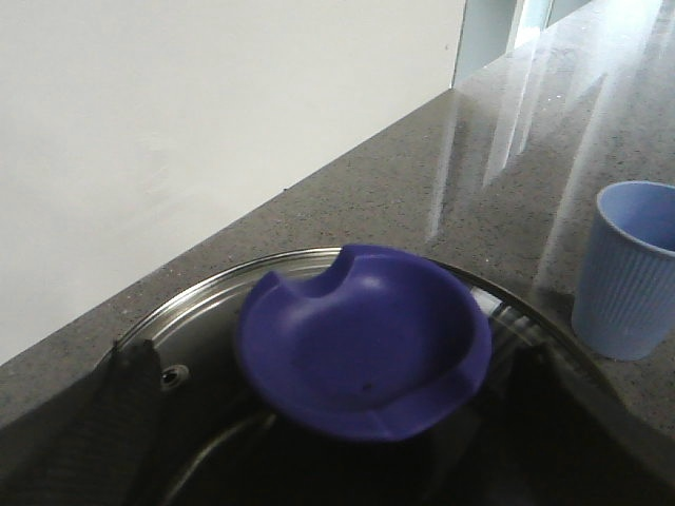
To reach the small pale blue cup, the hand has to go right.
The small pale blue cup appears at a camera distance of 34 centimetres.
